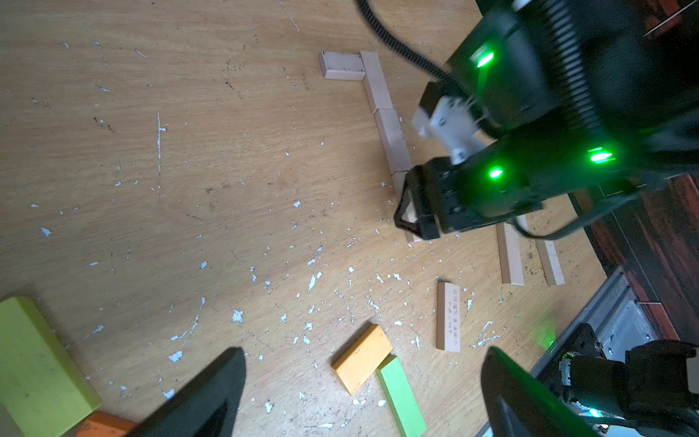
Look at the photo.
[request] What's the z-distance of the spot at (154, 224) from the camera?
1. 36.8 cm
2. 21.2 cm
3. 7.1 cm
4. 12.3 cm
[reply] 2.
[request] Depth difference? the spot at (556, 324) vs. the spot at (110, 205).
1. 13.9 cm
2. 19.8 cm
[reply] 2.
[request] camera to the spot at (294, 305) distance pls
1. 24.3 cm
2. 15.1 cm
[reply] 1.
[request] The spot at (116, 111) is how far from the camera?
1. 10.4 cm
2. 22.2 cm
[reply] 2.
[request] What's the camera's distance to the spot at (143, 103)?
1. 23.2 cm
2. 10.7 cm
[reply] 1.
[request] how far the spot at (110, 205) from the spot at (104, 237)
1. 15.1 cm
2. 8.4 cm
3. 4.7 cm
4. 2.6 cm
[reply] 4.
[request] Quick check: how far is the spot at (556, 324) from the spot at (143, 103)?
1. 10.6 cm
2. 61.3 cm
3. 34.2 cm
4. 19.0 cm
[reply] 2.
